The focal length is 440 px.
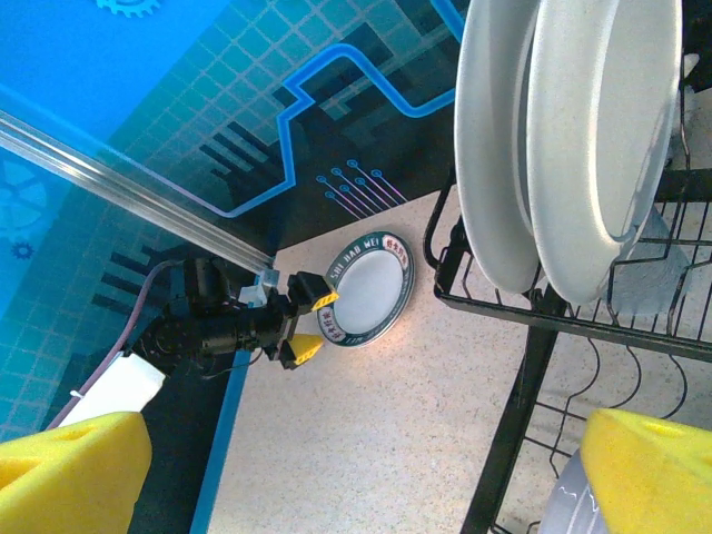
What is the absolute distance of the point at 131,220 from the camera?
2.772ft

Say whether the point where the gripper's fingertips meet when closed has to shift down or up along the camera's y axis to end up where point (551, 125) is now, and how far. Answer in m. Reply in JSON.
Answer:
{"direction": "up", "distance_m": 0.088}

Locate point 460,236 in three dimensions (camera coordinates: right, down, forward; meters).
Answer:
(0.074, -0.025, 0.314)

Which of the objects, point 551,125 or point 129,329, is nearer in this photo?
point 551,125

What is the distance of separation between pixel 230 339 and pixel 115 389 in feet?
0.45

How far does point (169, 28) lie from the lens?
52.9cm

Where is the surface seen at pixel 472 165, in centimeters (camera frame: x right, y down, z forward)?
(4.9, -4.5, 18.4)

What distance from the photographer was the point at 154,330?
19.05 inches

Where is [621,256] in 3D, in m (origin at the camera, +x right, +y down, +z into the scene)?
(0.142, -0.008, 0.233)

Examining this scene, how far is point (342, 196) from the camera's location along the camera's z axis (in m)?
0.78

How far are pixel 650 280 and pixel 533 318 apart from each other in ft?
0.62

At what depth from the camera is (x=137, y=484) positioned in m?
0.09

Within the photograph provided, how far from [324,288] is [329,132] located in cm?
23.2

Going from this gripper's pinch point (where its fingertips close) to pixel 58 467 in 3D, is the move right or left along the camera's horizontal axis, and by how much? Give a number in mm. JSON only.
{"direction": "left", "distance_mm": 49}

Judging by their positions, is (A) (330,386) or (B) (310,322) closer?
(A) (330,386)

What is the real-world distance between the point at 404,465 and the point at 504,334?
0.684 ft

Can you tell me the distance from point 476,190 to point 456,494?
42.0cm

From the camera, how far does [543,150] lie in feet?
0.52

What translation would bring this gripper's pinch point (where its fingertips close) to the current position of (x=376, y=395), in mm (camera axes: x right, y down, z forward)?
(26, 144, 536)

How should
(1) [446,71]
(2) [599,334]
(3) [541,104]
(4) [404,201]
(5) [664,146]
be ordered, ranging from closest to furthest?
(3) [541,104], (2) [599,334], (5) [664,146], (1) [446,71], (4) [404,201]

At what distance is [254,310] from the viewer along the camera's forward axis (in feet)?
1.89

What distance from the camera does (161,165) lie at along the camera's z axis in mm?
777

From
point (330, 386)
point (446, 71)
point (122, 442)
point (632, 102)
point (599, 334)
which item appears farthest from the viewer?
point (330, 386)

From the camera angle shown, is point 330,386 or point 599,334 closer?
point 599,334

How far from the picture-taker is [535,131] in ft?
0.51

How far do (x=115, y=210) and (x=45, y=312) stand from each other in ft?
0.73

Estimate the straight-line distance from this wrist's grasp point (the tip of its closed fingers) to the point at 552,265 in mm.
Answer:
128
